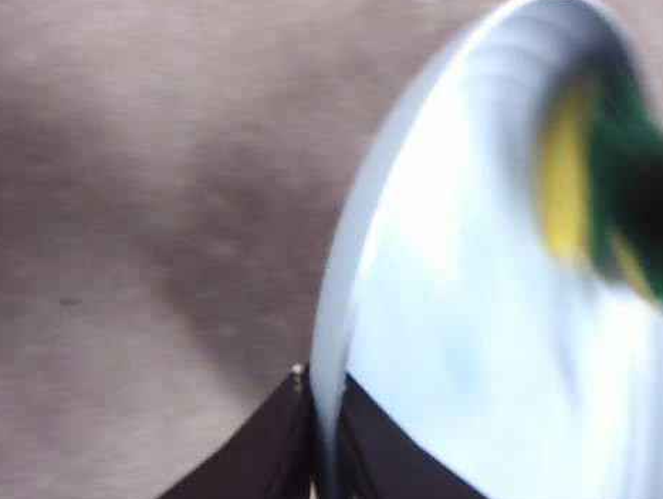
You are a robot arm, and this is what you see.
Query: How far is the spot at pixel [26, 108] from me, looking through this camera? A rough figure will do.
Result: approx. 26 centimeters
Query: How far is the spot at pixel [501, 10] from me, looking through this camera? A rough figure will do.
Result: approx. 16 centimeters
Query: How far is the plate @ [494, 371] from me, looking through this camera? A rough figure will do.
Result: approx. 18 centimeters
